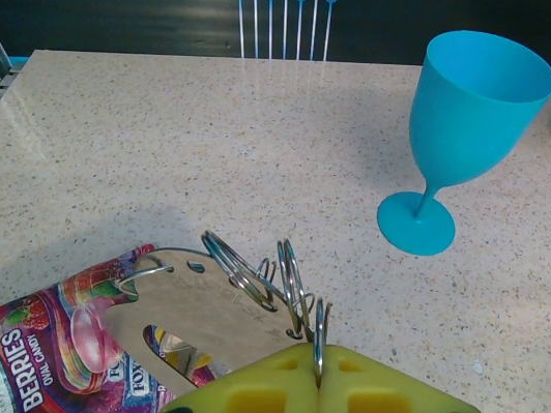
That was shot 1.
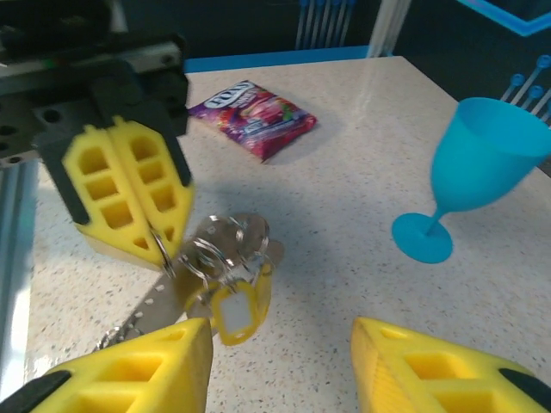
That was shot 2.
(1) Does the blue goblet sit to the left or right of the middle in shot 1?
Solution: right
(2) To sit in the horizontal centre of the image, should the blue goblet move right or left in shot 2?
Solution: left
